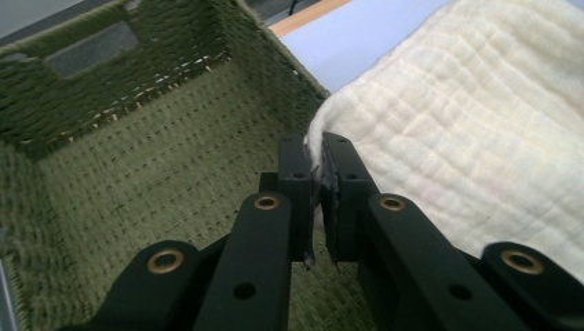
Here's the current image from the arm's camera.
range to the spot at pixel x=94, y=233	291 mm
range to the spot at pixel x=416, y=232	66 mm
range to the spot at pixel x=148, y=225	292 mm
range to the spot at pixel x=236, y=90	352 mm
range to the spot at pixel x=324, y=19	395 mm
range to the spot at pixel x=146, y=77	336 mm
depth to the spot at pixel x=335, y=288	262 mm
